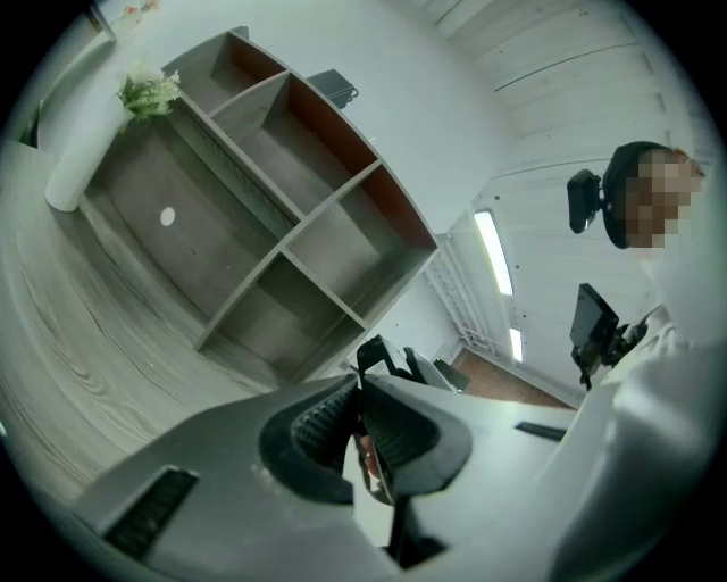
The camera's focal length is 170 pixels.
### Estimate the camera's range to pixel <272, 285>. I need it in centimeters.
Estimated at 39.8 cm.

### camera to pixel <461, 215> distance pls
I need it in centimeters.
It's about 189.5 cm away.

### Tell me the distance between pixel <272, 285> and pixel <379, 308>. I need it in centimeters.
About 27.1 cm.

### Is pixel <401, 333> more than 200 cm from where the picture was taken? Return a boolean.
true

